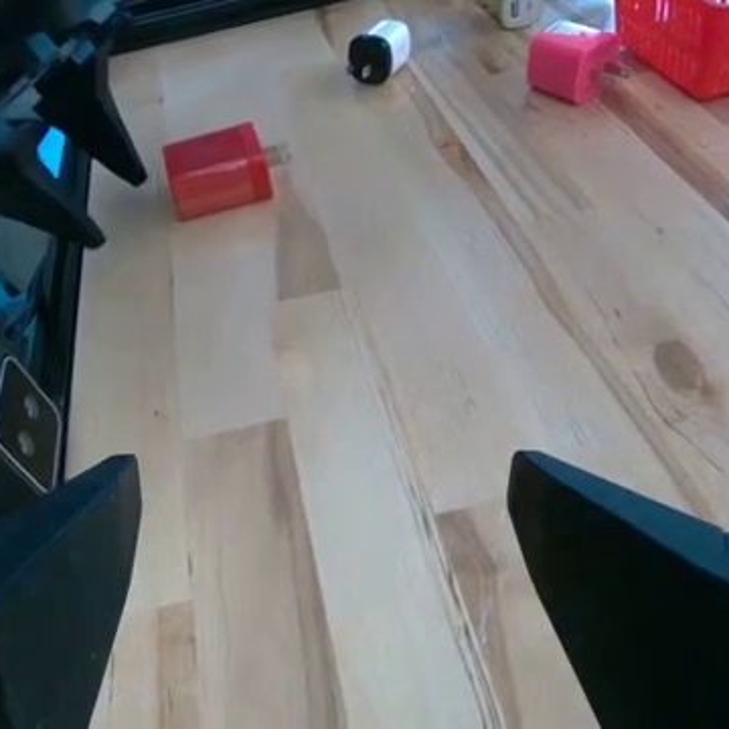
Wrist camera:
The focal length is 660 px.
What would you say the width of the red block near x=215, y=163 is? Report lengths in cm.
5.6 cm
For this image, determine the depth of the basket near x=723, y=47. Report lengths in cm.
34.6 cm
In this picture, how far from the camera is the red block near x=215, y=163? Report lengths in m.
0.363 m
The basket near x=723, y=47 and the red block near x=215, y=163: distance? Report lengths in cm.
27.9 cm
